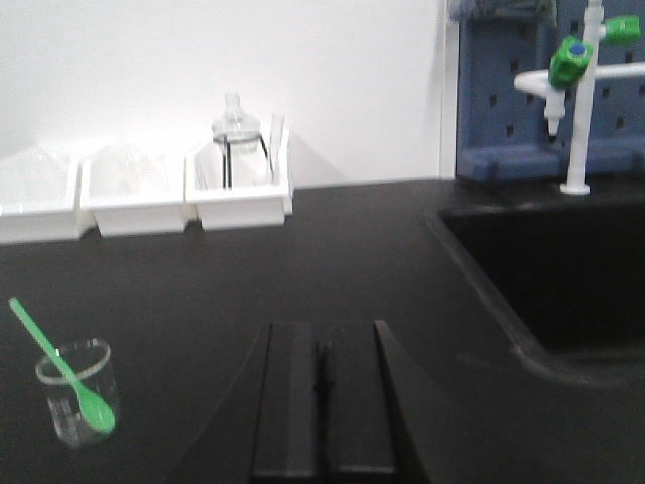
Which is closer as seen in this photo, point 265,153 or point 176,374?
point 176,374

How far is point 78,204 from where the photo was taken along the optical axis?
2.482 ft

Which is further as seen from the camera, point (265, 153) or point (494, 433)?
point (265, 153)

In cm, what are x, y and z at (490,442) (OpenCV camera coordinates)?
(2.5, 3.2, 7.5)

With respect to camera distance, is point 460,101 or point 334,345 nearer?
point 334,345

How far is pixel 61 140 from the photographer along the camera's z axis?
0.933m

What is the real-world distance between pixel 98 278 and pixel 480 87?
27.26 inches

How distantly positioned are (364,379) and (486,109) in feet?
2.909

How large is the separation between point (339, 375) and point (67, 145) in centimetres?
98.1

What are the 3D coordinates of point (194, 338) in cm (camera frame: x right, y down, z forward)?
(-12.5, 10.9, 48.7)

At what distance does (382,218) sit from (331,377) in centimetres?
68.7

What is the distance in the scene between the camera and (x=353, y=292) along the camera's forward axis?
1.815ft

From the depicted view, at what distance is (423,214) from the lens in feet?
2.555

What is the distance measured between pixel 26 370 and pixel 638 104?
40.05 inches

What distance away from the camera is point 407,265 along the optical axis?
61.1 cm

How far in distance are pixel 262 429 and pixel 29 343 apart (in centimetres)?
51.0

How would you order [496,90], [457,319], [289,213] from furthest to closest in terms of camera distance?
1. [496,90]
2. [289,213]
3. [457,319]

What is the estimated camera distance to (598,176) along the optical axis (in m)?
0.866

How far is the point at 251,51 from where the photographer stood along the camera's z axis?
89.0 centimetres

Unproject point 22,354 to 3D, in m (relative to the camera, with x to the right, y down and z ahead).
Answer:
(-0.286, 0.122, 0.479)

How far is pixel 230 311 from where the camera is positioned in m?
0.532

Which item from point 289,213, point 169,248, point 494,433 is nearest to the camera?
point 494,433

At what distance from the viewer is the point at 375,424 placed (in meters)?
0.086
